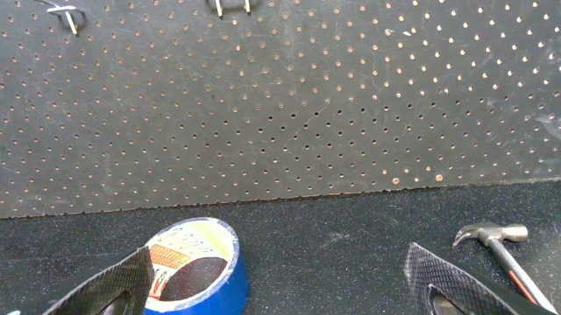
Would moving the hammer seen at x=489, y=232 leftward in the camera view bring it horizontally closer to the round tape roll seen at x=197, y=245?
a: no b: yes
Answer: b
From the camera, which is not to the left of the other, the round tape roll seen at x=197, y=245 or the hammer seen at x=489, y=232?
a: the round tape roll b: the hammer
Answer: b
